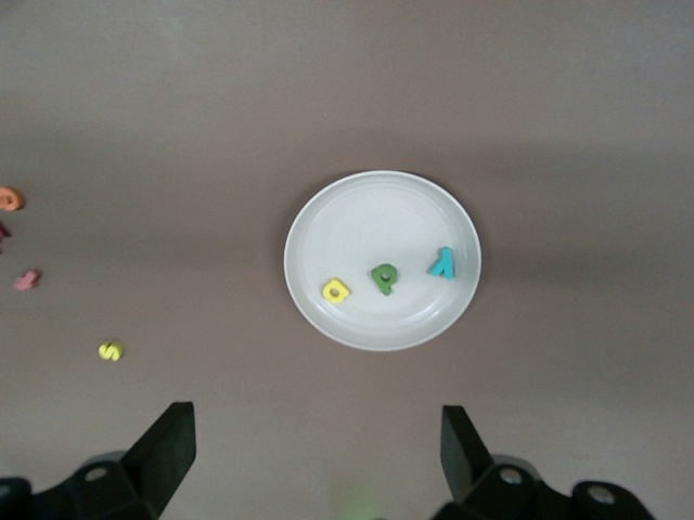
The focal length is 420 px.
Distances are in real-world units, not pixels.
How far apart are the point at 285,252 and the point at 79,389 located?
369 mm

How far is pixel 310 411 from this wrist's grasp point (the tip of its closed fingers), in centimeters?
39.7

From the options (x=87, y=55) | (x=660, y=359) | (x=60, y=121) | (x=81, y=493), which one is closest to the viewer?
(x=81, y=493)

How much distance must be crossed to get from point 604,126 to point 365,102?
22.0cm

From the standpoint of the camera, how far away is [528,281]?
0.445 metres

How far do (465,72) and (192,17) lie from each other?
0.819 ft

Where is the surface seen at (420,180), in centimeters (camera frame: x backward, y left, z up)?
(-38.5, -6.5, 7.5)

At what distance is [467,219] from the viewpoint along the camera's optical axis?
39.7cm

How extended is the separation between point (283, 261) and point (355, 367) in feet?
0.516

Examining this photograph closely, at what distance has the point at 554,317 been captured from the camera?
1.504ft

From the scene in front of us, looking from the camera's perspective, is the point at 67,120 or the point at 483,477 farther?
the point at 67,120

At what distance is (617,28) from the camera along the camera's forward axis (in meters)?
0.352

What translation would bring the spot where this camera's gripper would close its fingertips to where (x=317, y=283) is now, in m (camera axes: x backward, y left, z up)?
(-0.293, 0.025, 0.036)

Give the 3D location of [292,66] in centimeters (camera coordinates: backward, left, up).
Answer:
(-38.2, 5.3, 17.9)

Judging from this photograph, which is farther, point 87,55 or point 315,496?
point 315,496

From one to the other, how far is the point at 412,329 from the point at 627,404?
0.279 m

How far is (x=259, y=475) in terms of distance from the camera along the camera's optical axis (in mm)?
588

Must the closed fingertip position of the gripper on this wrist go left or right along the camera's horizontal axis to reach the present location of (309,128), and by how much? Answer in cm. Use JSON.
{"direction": "left", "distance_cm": 2.8}

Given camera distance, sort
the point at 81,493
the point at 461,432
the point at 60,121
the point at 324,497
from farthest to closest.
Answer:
1. the point at 324,497
2. the point at 60,121
3. the point at 461,432
4. the point at 81,493

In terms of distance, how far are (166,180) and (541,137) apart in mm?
373

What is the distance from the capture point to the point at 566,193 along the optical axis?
0.407 meters

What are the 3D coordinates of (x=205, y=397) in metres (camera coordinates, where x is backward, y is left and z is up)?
(-0.541, 0.187, -0.175)

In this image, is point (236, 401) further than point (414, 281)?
Yes

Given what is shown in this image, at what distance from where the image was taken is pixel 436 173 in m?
0.409

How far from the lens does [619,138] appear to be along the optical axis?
0.384 m

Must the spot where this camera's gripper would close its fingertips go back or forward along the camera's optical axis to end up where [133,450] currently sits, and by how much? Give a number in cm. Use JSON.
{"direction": "back", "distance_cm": 4.7}

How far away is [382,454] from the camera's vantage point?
0.555m
